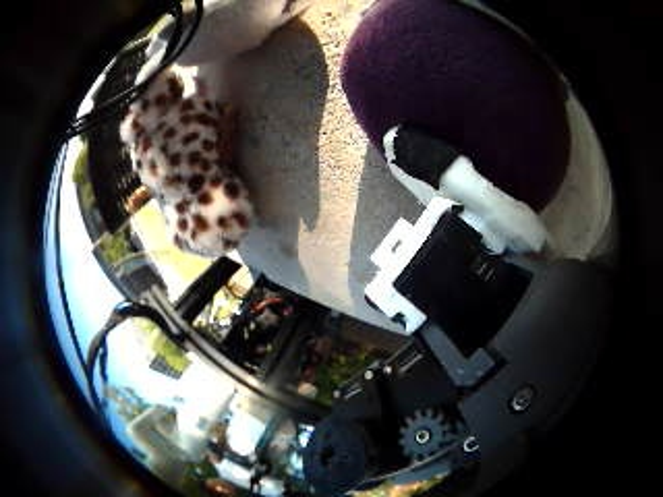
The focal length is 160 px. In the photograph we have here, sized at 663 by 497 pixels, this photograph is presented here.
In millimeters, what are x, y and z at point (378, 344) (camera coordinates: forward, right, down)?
(1445, 506, 1054)

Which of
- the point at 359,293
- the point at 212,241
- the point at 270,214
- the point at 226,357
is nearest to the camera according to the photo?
the point at 212,241

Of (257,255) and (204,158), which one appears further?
(257,255)

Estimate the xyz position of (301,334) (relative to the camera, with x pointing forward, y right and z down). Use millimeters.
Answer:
(288, -57, 181)

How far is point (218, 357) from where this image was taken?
23.2 cm

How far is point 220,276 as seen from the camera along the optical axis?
0.329 meters

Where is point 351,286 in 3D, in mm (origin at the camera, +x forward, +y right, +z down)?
(181, 25, 49)

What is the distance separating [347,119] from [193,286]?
0.411 m

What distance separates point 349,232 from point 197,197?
0.122 meters

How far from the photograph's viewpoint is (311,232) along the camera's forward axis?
0.487 feet

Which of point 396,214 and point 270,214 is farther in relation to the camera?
point 270,214

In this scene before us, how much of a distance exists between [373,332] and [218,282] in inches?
53.45

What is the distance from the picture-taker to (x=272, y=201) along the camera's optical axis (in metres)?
0.141

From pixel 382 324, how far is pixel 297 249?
0.559ft

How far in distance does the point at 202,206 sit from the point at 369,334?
1.589 meters

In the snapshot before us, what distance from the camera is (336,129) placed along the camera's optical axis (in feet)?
0.276

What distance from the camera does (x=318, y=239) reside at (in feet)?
0.493

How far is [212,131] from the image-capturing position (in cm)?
7.9

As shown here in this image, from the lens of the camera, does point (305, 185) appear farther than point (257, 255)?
No

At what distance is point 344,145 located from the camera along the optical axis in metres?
0.089

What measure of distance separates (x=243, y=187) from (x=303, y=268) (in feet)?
0.377

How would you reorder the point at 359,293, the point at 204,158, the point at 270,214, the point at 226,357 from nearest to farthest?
the point at 204,158
the point at 270,214
the point at 359,293
the point at 226,357

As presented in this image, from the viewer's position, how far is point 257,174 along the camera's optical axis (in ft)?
0.415
